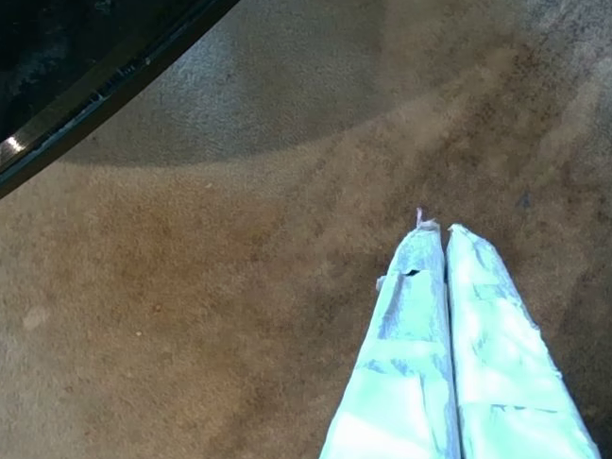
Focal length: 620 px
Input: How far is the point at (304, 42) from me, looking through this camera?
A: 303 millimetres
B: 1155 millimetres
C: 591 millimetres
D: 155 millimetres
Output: C
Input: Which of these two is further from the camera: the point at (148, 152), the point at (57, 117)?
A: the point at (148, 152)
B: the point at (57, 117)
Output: A
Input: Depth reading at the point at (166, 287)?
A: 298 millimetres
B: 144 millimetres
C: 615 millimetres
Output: C
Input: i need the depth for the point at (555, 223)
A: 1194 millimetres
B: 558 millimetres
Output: B
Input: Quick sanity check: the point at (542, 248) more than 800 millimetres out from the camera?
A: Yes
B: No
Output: B
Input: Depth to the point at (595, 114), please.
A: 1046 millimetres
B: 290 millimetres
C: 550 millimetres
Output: C
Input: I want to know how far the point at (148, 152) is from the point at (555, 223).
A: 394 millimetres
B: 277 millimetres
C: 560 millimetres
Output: A
